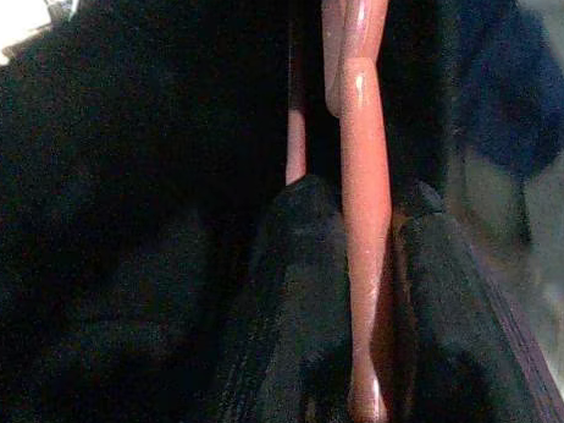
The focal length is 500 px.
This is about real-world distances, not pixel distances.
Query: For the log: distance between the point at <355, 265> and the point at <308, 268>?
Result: 0.4 inches
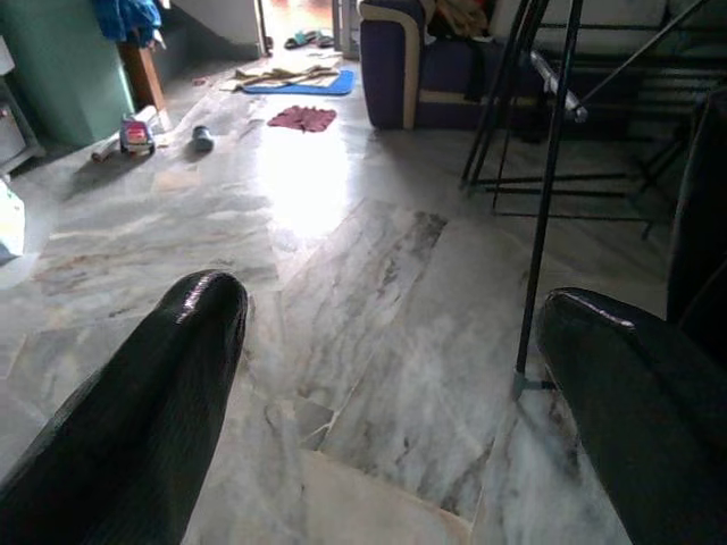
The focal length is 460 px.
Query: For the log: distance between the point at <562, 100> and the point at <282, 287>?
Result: 30.6 inches
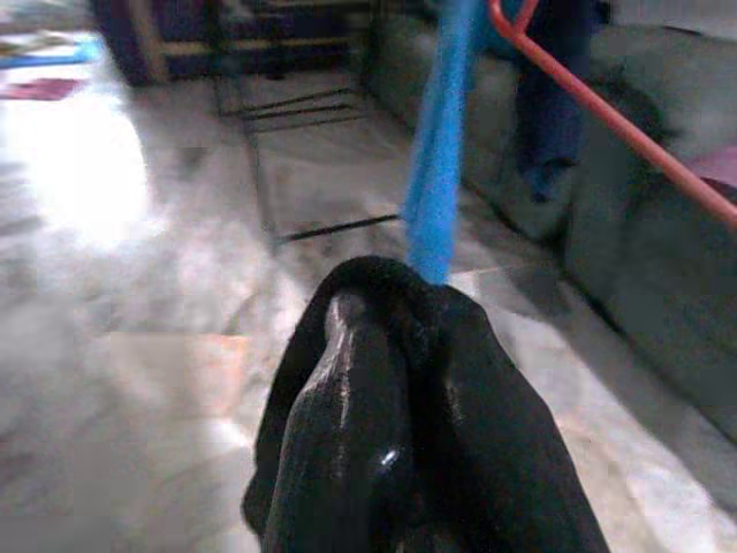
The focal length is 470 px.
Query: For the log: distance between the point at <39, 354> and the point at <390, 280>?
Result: 45.1 inches
